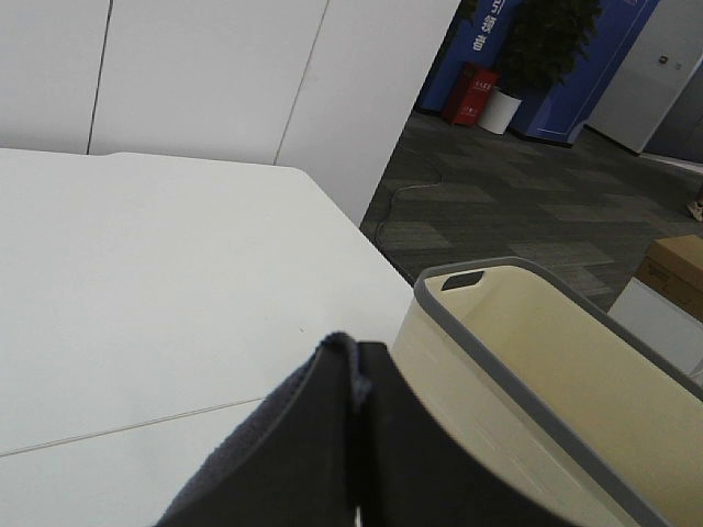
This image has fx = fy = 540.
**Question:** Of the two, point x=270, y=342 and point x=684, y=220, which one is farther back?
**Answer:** Point x=684, y=220.

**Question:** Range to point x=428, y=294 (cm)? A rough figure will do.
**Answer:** ~54 cm.

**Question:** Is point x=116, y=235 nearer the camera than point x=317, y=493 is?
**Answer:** No.

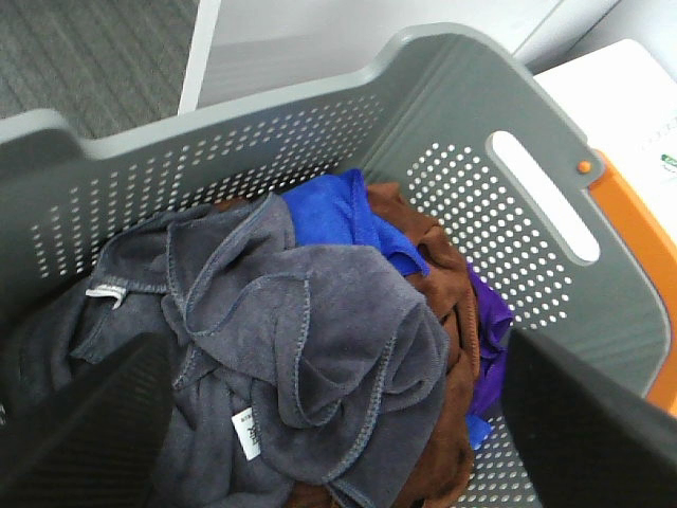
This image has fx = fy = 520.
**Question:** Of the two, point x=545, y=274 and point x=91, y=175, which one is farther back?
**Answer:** Point x=545, y=274.

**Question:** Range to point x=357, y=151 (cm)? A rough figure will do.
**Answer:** ~45 cm.

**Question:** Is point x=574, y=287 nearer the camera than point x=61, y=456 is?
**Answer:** No.

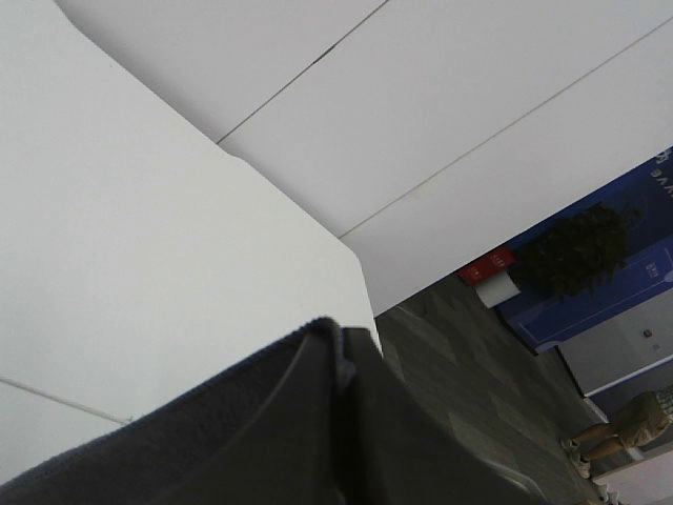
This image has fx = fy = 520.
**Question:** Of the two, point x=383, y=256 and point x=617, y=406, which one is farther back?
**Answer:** Point x=617, y=406.

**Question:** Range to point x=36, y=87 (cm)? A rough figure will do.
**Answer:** ~65 cm.

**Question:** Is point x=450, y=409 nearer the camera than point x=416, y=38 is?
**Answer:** No.

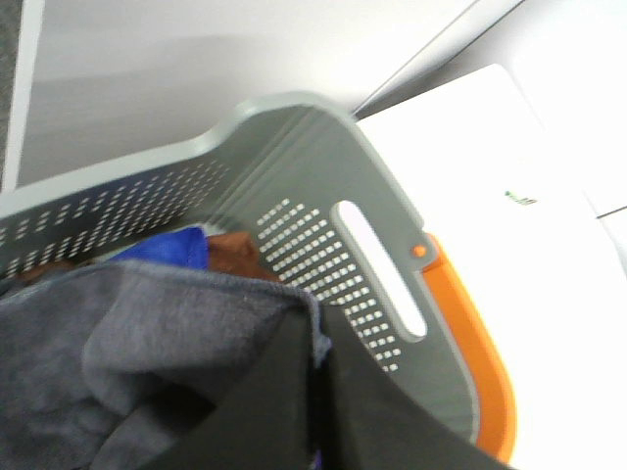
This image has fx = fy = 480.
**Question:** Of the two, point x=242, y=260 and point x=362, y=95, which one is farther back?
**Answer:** Point x=362, y=95.

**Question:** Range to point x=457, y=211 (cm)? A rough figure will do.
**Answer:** ~67 cm.

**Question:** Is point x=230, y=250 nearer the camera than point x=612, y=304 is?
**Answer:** Yes.

